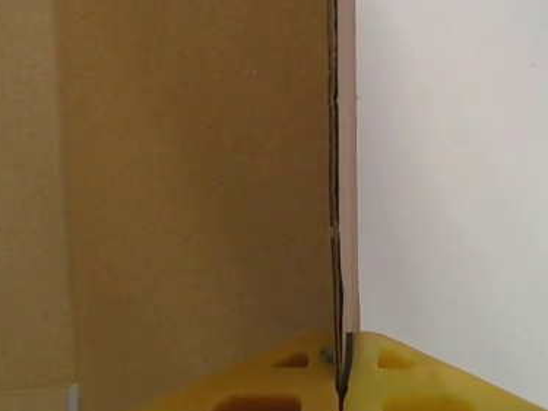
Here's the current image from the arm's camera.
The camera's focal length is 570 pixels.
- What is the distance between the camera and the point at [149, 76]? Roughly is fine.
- The depth is 18 cm.
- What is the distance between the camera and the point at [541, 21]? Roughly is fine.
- The depth is 41 cm.
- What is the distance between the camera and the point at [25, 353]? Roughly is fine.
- The depth is 20 cm.
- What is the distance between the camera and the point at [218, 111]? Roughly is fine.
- The depth is 17 cm.
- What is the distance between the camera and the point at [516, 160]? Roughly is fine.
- The depth is 36 cm.
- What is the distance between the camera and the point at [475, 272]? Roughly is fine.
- The depth is 31 cm.
